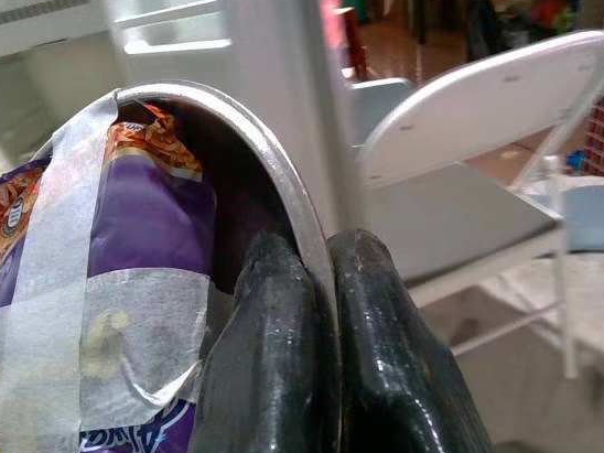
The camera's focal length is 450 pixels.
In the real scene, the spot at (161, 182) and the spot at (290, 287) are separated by 5.8 centimetres, point to point.
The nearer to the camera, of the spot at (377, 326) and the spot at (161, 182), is the spot at (377, 326).
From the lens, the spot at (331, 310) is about 7.4 centimetres away.
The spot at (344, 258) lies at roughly 8.2 centimetres from the camera.
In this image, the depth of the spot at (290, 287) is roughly 7.1 centimetres.
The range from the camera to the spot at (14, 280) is 11.8 centimetres.
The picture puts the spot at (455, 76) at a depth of 50.2 centimetres.
